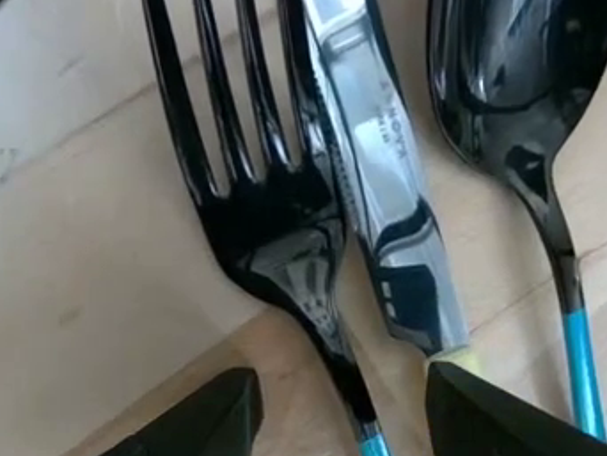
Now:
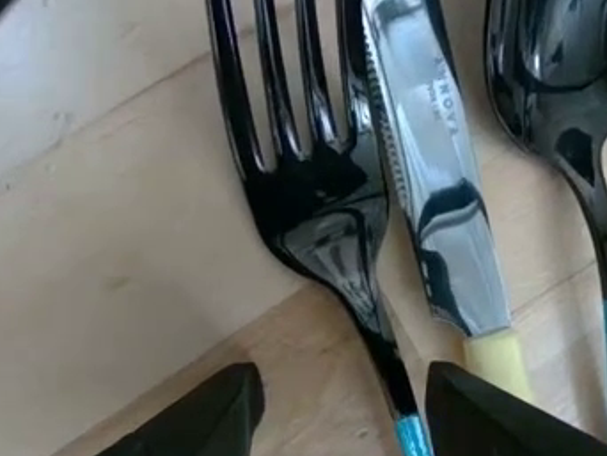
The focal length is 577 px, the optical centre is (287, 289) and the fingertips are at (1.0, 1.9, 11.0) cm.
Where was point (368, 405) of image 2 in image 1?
[332, 428]
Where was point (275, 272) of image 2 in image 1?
[233, 303]
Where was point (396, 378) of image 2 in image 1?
[359, 400]
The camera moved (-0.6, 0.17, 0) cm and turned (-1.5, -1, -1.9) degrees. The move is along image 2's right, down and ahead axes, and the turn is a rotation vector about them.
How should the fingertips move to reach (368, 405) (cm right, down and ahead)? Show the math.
In image 1: (332, 428)
Lens distortion: small
Corrected for the turn = (332, 428) rotated by (1.5, 1, 1.9) degrees = (337, 414)
Disparity in x = 337 - 368 = -31 px
Pixels from centre = 337 - 287 = 50 px
Depth = (focal length * move right - pixels from centre * move ahead) / disparity = (577 * (-0.6) - 50 * 0) / (-31) = (-346.2 - 0) / (-31) = -346.2 / (-31) = 11.2 cm
Right of the camera = (x - centre x) * depth / focal length = (368 - 287) * 11.2 / 577 = 1.6 cm
Down from the camera = (y - centre y) * depth / focal length = (405 - 289) * 11.2 / 577 = 2.3 cm
From the fingertips = (right, down, depth) - fingertips = (1.6, 2.3, 11.2) - (1.0, 1.9, 11.0) = (0.6, 0.4, 0.2) cm
Would closing now pinch that exact spot? yes
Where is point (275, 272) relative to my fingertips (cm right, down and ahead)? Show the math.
In image 1: (233, 303)
Lens distortion: small
Corrected for the turn = (233, 303) rotated by (1.5, 1, 1.9) degrees = (243, 286)
Disparity in x = 243 - 275 = -32 px
Pixels from centre = 243 - 287 = -44 px
Depth = (focal length * move right - pixels from centre * move ahead) / disparity = (577 * (-0.6) - (-44) * 0) / (-32) = (-346.2 - 0) / (-32) = -346.2 / (-32) = 10.8 cm
Right of the camera = (x - centre x) * depth / focal length = (275 - 287) * 10.8 / 577 = -0.2 cm
Down from the camera = (y - centre y) * depth / focal length = (272 - 289) * 10.8 / 577 = -0.3 cm
From the fingertips = (right, down, depth) - fingertips = (-0.2, -0.3, 10.8) - (1.0, 1.9, 11.0) = (-1.2, -2.2, -0.2) cm
Would closing now pinch that exact spot? no
